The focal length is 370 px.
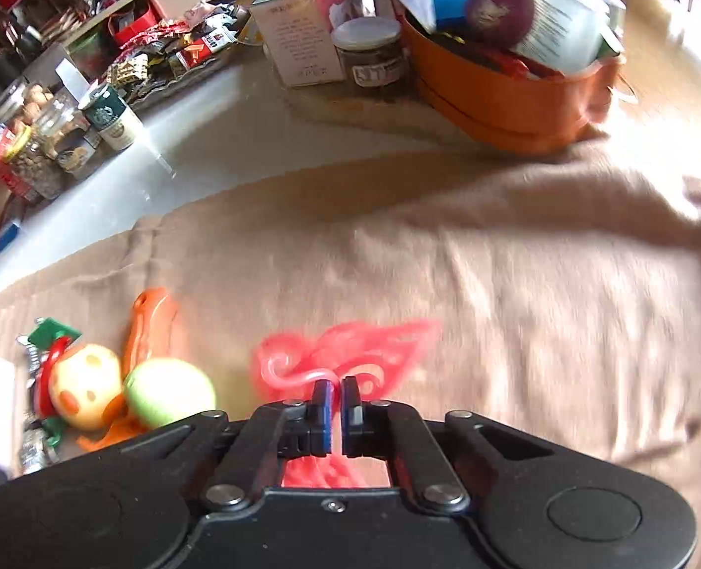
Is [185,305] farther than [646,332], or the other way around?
[185,305]

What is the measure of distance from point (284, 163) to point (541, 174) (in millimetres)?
213

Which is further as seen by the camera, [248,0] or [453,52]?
[248,0]

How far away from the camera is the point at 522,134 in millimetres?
213

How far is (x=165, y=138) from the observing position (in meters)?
0.40

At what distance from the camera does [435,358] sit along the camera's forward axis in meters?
0.21

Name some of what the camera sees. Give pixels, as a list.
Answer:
- butterfly [357, 347]

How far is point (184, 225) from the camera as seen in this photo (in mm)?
306

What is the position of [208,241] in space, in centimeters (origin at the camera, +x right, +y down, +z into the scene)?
(-11.7, -3.7, 29.1)

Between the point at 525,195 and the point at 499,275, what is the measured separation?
57 mm

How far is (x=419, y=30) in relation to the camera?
230mm

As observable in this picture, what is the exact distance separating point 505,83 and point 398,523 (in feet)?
0.73

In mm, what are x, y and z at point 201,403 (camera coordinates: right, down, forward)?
(-88, 70, 200)

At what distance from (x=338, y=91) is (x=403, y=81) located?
0.06 metres

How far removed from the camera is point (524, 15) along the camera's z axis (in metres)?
0.17

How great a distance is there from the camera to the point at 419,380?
0.21 metres

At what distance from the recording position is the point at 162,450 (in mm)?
71

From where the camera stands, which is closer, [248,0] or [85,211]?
[85,211]
